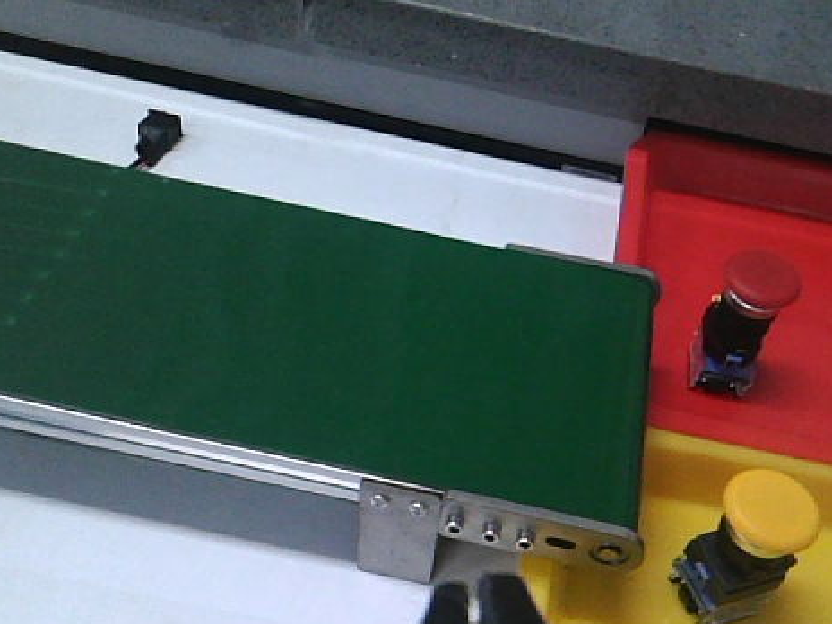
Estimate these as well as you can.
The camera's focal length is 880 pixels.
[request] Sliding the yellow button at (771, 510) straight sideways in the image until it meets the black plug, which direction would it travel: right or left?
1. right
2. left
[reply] 2.
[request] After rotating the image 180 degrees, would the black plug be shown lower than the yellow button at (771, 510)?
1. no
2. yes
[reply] 2.
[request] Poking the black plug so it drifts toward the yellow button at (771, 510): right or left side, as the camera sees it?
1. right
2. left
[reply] 2.
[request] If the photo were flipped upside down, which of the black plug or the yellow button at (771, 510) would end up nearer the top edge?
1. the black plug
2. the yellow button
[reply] 2.
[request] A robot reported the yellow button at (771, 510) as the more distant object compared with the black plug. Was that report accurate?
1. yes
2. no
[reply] 2.
